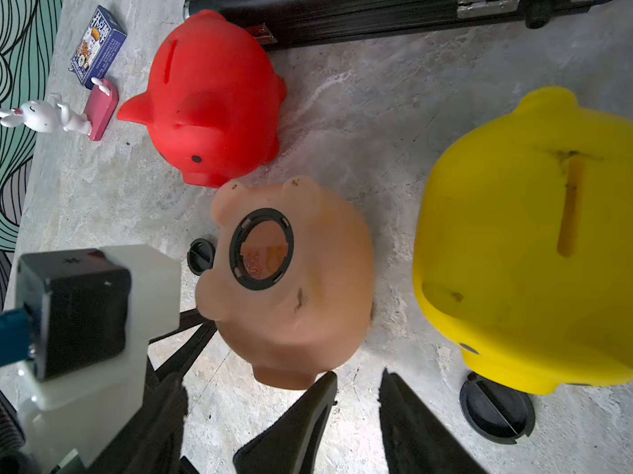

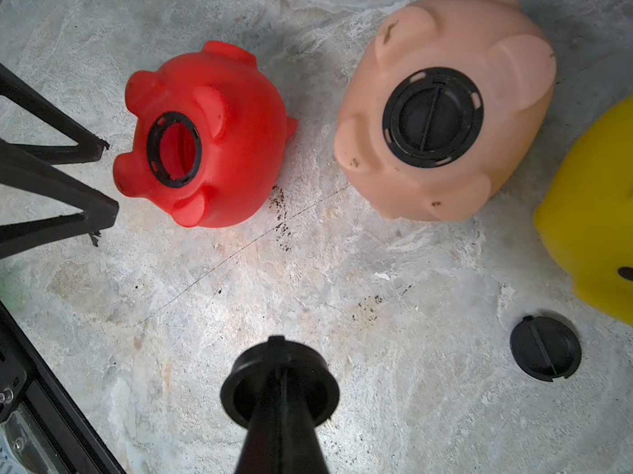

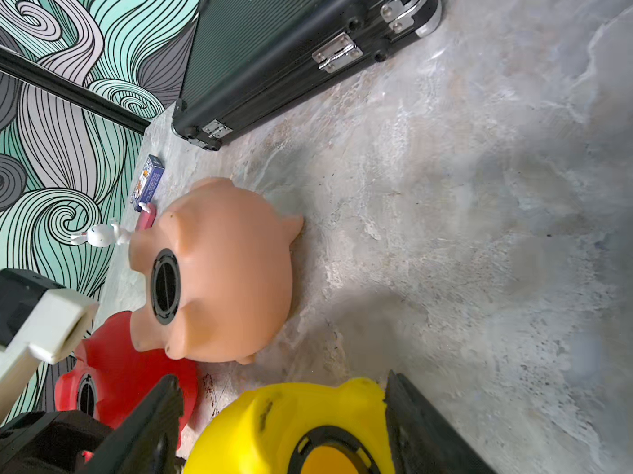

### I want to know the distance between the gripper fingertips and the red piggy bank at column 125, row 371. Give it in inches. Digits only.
8.0

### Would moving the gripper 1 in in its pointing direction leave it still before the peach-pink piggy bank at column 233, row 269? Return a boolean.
True

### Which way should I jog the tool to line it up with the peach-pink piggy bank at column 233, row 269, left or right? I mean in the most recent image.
left

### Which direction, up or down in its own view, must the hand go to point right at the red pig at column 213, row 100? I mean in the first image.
up

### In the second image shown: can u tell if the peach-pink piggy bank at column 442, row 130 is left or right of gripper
right

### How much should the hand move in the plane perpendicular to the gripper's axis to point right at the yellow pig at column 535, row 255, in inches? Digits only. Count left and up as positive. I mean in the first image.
(-3.6, 1.1)

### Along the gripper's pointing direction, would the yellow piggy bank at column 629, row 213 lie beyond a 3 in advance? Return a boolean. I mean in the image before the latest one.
False

